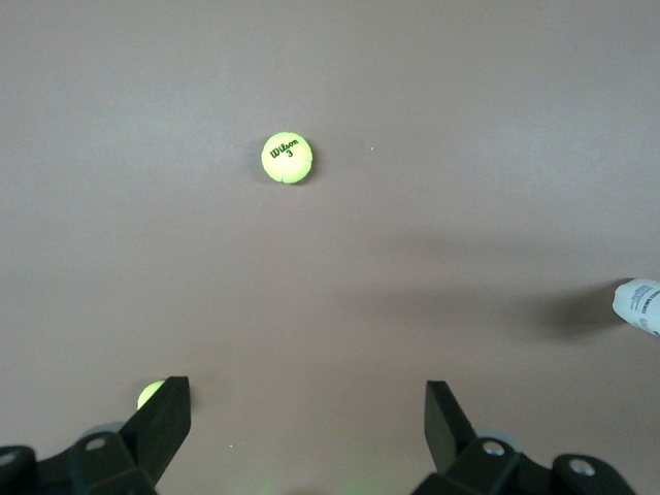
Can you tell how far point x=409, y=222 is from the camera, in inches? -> 23.8 in.
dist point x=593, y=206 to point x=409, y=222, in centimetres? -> 28.2 cm.
